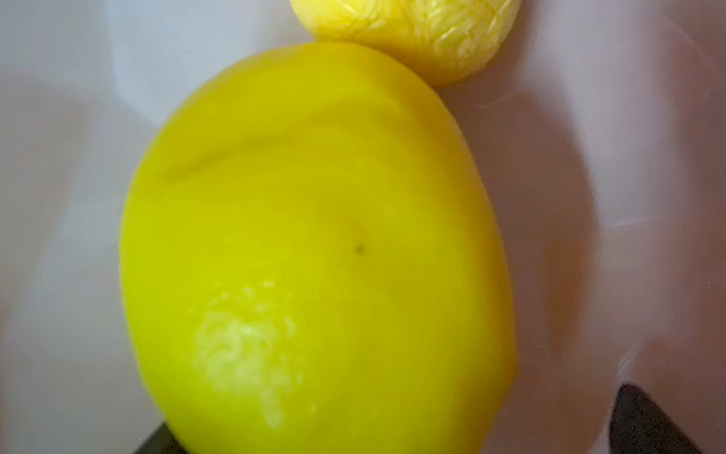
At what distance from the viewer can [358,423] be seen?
3.01 inches

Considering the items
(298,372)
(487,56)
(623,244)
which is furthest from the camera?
(623,244)

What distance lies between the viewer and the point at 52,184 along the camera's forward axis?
135 mm

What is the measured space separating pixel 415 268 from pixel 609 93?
10.1 cm

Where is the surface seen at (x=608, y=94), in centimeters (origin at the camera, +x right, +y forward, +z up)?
(7.3, 14.4, 3.7)

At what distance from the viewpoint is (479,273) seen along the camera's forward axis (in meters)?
0.08

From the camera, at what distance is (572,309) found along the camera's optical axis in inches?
6.50

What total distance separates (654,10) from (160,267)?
0.14m

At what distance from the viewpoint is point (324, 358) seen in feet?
0.24

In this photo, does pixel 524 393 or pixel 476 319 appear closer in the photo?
pixel 476 319

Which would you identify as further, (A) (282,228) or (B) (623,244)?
(B) (623,244)

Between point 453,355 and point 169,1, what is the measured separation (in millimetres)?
101

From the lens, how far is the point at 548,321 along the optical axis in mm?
165

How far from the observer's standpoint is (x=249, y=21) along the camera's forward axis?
12.4 centimetres

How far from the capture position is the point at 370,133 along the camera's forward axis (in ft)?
0.27

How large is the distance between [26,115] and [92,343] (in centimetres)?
5.5

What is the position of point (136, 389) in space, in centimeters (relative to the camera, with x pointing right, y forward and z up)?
(-5.7, 14.8, -3.7)

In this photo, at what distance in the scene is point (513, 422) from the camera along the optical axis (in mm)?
172

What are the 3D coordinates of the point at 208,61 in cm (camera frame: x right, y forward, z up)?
(-3.8, 12.7, 3.8)

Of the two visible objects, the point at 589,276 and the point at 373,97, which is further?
the point at 589,276

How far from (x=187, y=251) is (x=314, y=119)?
26mm

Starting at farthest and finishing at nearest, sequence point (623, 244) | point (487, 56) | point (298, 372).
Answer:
point (623, 244)
point (487, 56)
point (298, 372)
